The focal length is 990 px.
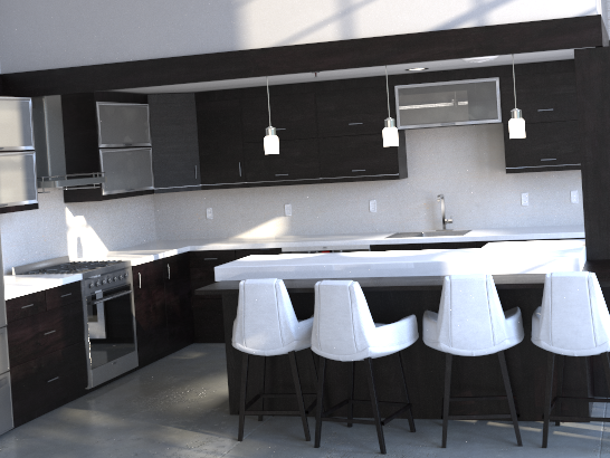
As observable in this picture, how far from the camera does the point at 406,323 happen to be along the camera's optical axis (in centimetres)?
561

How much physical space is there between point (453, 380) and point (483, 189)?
3.08 m

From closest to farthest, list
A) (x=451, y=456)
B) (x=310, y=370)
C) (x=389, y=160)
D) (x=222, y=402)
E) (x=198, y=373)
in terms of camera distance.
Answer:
(x=451, y=456) < (x=310, y=370) < (x=222, y=402) < (x=198, y=373) < (x=389, y=160)

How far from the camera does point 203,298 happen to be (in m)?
8.96

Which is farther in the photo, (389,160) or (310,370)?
(389,160)

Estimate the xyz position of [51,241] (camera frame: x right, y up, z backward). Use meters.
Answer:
(-2.05, -0.10, -8.09)

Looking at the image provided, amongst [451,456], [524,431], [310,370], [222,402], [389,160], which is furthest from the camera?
[389,160]

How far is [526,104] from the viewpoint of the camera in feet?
26.8

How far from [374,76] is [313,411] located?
3.46 metres

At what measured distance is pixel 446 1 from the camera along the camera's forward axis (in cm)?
634

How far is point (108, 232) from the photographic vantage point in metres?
8.94

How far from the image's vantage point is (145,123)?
889 cm

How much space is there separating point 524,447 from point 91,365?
3.37m

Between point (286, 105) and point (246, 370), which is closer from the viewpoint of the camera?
point (246, 370)

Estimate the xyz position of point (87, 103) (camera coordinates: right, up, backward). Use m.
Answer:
(-1.78, 1.03, -8.10)

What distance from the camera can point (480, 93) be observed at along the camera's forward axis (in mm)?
8290

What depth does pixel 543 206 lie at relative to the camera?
855 cm

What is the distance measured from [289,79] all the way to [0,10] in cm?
240

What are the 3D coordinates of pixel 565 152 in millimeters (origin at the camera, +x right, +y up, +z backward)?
(2155, 632, -8117)

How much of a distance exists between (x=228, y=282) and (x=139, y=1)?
2212 mm

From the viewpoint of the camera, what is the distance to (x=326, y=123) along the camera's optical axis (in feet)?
28.7

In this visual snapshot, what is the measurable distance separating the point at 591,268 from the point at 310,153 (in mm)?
3571

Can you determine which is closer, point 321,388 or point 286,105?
point 321,388
